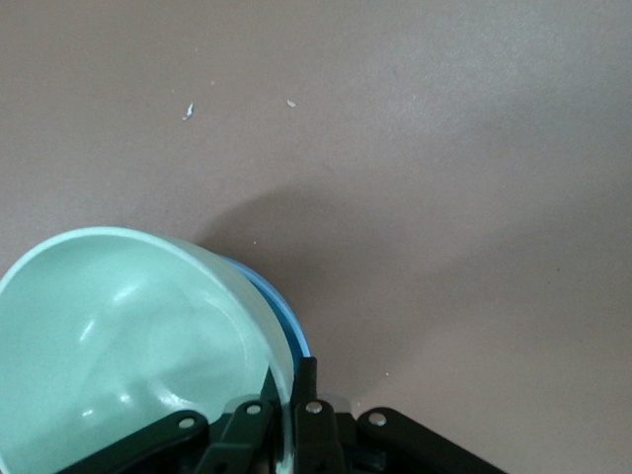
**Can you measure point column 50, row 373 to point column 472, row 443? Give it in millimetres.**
226 mm

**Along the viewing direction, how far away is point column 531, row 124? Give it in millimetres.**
206 mm

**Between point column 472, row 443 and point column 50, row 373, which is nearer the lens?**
point column 50, row 373

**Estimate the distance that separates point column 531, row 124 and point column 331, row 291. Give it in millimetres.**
144 mm

